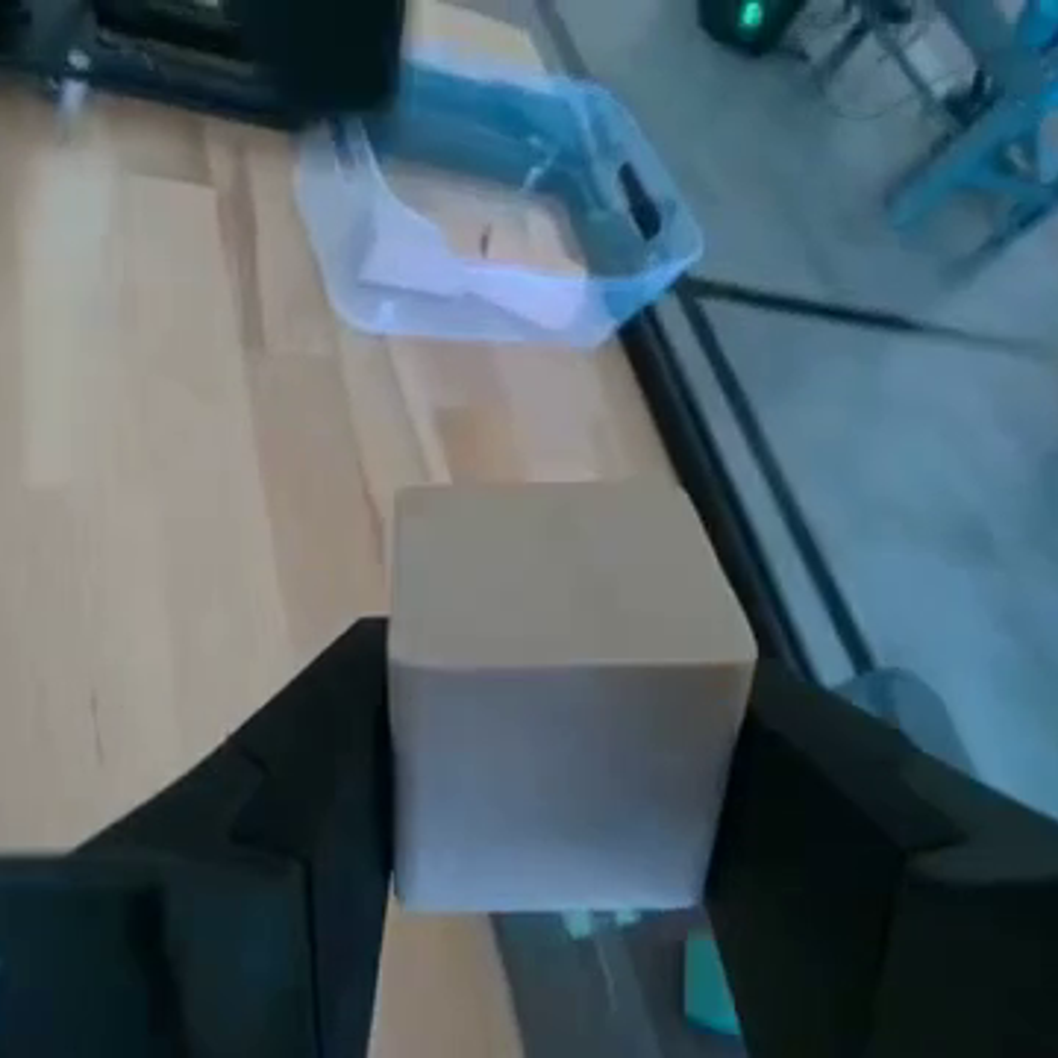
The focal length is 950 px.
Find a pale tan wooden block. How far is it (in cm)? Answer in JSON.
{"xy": [553, 683], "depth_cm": 7.7}
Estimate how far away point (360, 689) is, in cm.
8.9
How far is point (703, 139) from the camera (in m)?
2.541
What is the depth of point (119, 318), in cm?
42.1
